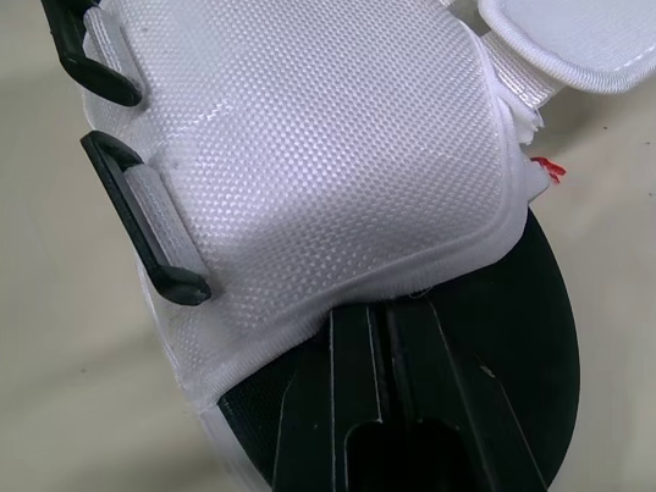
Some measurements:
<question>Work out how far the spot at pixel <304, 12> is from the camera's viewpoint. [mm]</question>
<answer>99 mm</answer>
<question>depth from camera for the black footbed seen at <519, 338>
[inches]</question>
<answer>3.9 in</answer>
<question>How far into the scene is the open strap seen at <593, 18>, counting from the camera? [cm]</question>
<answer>10.6 cm</answer>
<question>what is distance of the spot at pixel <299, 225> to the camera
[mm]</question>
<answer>85 mm</answer>
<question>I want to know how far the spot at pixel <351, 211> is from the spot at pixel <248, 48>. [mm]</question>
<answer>40 mm</answer>
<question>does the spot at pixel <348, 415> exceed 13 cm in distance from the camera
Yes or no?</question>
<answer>no</answer>
